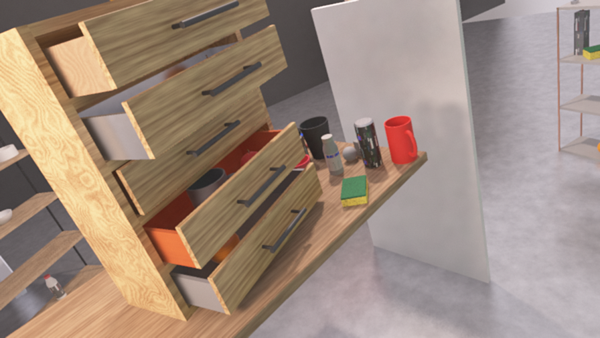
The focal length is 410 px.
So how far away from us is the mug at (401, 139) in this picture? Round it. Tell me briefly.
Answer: Around 1.06 meters.
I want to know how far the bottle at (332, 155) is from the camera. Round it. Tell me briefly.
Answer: About 1.12 meters from the camera.
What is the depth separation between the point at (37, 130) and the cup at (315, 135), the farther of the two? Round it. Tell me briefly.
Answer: Roughly 0.54 meters farther from the camera.
